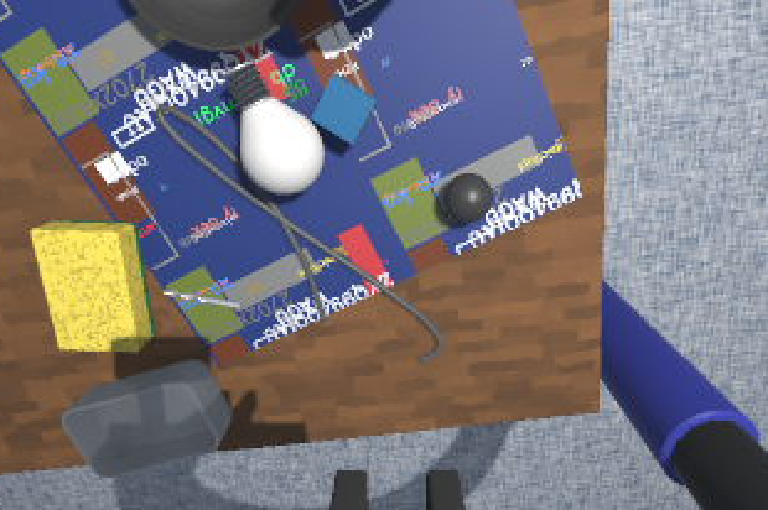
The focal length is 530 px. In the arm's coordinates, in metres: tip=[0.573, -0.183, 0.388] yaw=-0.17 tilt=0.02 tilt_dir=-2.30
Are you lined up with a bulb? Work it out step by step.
Bulb: at (273, 134)
Going straight down, the gripper lands at: (400, 191)
Offset right in the image: about -0.083 m
Offset up in the image: about 0.048 m
Image right, in the arm's axes = (cos(yaw), sin(yaw)) = (cos(-0.17), sin(-0.17)) = (0.986, -0.169)
Image up, in the arm's axes = (-sin(yaw), cos(yaw)) = (0.169, 0.986)
Move = offset right * image right + offset up * image up = -0.083 * (0.986, -0.169) + 0.048 * (0.169, 0.986) = (-0.074, 0.061) m
Target = tip + move = (0.573, -0.183) + (-0.074, 0.061) = (0.499, -0.122) m
Length of the move = sqrt((-0.074)^2 + 0.061^2) = 0.096 m
Lined up (within 0.02 m)? 0.096 >= 0.02, so no
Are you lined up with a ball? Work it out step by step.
Ball: at (466, 199)
Going straight down, the gripper lands at: (400, 191)
Offset right in the image: about 0.048 m
Offset up in the image: about 0.001 m
Image right, in the arm's axes = (cos(yaw), sin(yaw)) = (cos(-0.17), sin(-0.17)) = (0.986, -0.169)
Image up, in the arm's axes = (-sin(yaw), cos(yaw)) = (0.169, 0.986)
Move = offset right * image right + offset up * image up = 0.048 * (0.986, -0.169) + 0.001 * (0.169, 0.986) = (0.047, -0.007) m
Target = tip + move = (0.573, -0.183) + (0.047, -0.007) = (0.620, -0.190) m
Length of the move = sqrt(0.047^2 + (-0.007)^2) = 0.048 m
Lined up (within 0.02 m)? 0.048 >= 0.02, so no
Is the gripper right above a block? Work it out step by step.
Block: at (343, 107)
Going straight down, the gripper lands at: (400, 191)
Offset right in the image: about -0.039 m
Offset up in the image: about 0.063 m
Image right, in the arm's axes = (cos(yaw), sin(yaw)) = (cos(-0.17), sin(-0.17)) = (0.986, -0.169)
Image up, in the arm's axes = (-sin(yaw), cos(yaw)) = (0.169, 0.986)
Move = offset right * image right + offset up * image up = -0.039 * (0.986, -0.169) + 0.063 * (0.169, 0.986) = (-0.028, 0.069) m
Target = tip + move = (0.573, -0.183) + (-0.028, 0.069) = (0.545, -0.114) m
Length of the move = sqrt((-0.028)^2 + 0.069^2) = 0.074 m
Lined up (within 0.02 m)? 0.074 >= 0.02, so no
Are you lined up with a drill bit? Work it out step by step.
Drill bit: at (209, 300)
Going straight down, the gripper lands at: (400, 191)
Offset right in the image: about -0.163 m
Offset up in the image: about -0.090 m
Image right, in the arm's axes = (cos(yaw), sin(yaw)) = (cos(-0.17), sin(-0.17)) = (0.986, -0.169)
Image up, in the arm's axes = (-sin(yaw), cos(yaw)) = (0.169, 0.986)
Move = offset right * image right + offset up * image up = -0.163 * (0.986, -0.169) + (-0.090) * (0.169, 0.986) = (-0.176, -0.061) m
Target = tip + move = (0.573, -0.183) + (-0.176, -0.061) = (0.397, -0.244) m
Length of the move = sqrt((-0.176)^2 + (-0.061)^2) = 0.186 m
Lined up (within 0.02 m)? 0.186 >= 0.02, so no
